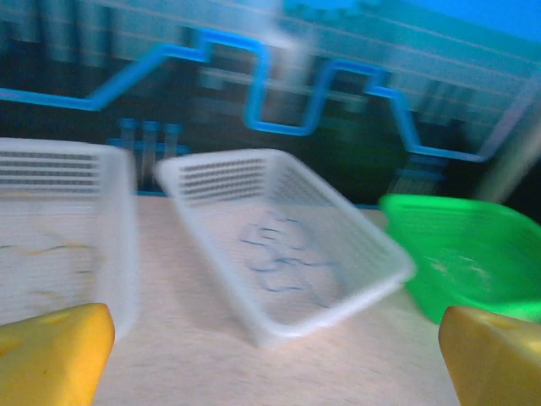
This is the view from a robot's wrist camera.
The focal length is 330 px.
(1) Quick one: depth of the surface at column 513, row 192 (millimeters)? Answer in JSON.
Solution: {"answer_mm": 813}
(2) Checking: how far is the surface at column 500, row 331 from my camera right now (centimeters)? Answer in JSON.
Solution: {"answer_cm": 7.3}
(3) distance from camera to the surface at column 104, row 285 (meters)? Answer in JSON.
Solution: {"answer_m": 0.417}
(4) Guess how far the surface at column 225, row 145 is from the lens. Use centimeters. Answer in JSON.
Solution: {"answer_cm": 62.4}
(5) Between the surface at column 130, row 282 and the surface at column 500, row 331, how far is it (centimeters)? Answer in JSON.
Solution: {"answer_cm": 32.4}
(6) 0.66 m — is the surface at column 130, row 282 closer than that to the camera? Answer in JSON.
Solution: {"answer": true}
